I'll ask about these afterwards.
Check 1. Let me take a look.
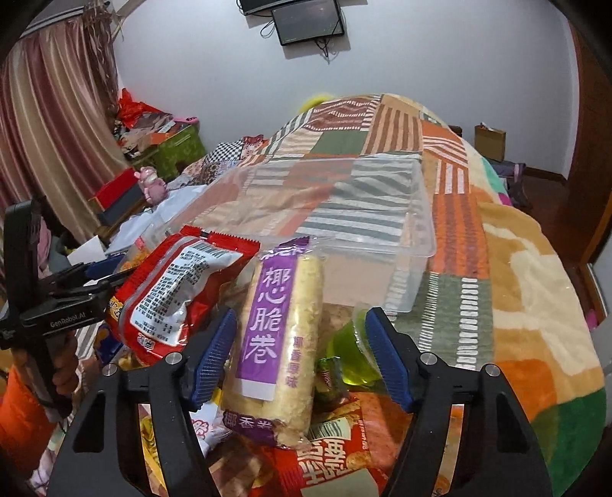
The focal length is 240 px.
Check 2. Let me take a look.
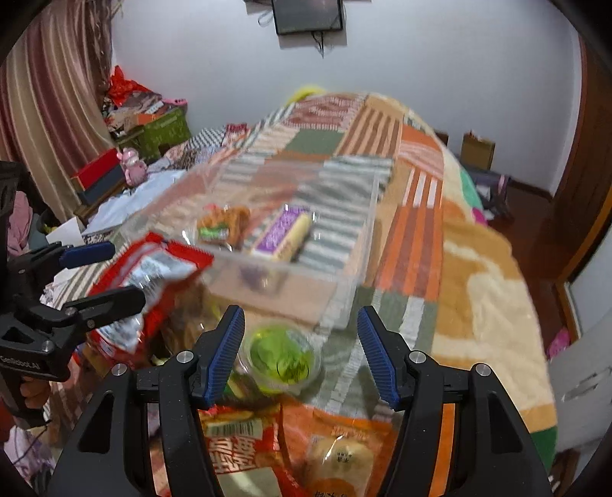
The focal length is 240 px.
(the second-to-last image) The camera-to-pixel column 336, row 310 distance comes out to 19.7 cm.
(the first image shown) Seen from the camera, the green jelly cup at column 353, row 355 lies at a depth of 12.7 cm.
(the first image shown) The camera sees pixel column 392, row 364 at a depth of 7.6 cm.
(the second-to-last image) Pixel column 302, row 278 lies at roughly 12.4 cm from the camera.
